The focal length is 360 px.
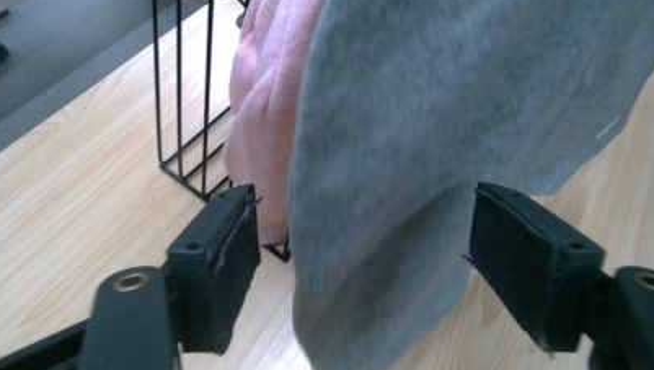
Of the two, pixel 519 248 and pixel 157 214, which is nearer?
pixel 519 248

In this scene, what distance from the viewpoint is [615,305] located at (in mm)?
60

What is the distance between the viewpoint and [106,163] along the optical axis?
0.34 metres

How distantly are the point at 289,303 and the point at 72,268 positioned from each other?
0.602 feet

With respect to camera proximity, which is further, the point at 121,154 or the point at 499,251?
the point at 121,154

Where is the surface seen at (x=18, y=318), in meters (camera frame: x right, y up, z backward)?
(-0.235, -0.102, -0.268)

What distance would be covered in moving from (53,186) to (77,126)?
0.08 metres

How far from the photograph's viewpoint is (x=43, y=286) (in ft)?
0.92

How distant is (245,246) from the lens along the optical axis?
0.296 ft

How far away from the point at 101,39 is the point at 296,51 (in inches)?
65.41

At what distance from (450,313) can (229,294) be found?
0.22 meters

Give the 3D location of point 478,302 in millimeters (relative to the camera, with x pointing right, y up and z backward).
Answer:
(110, -85, -255)

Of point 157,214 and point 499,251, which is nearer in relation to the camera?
point 499,251

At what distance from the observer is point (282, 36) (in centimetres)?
15.7

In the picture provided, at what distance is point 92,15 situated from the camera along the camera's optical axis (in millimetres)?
1540

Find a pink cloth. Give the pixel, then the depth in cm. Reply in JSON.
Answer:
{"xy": [263, 96], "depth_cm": 16.3}

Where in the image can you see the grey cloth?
(439, 139)

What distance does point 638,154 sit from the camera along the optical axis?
1.042 ft

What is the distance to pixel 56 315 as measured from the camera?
26.7 centimetres

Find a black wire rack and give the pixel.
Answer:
[181, 114]
